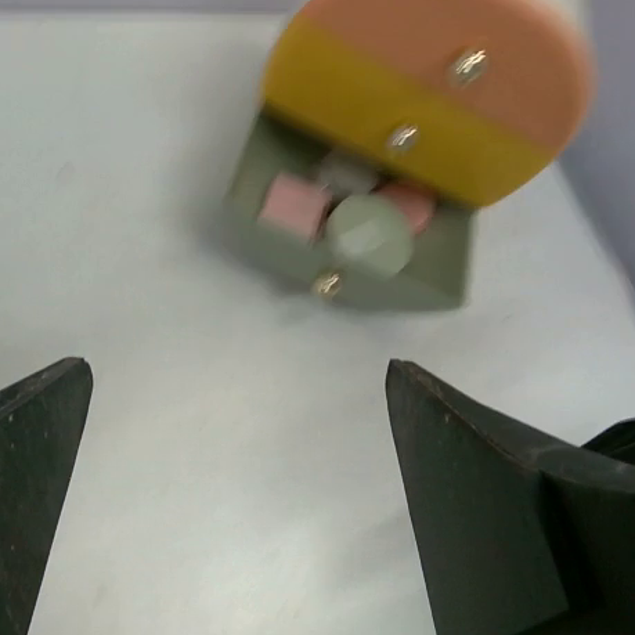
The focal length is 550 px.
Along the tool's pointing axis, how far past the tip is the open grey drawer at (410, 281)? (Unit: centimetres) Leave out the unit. 20
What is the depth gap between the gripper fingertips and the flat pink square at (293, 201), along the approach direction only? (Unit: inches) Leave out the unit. 11
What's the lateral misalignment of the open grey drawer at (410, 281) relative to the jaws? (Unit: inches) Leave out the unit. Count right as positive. 5
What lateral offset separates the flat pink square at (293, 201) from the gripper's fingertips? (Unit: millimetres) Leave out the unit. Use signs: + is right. 36
